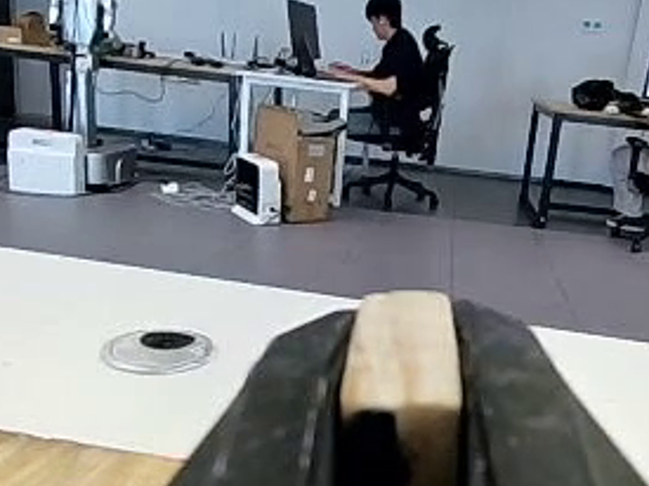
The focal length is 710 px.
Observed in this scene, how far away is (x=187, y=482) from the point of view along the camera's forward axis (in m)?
0.07

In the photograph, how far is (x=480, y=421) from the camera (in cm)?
6.8

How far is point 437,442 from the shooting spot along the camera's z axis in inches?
2.77

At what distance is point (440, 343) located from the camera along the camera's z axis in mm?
80

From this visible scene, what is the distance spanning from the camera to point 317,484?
64 mm

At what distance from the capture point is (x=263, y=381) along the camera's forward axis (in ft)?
0.26
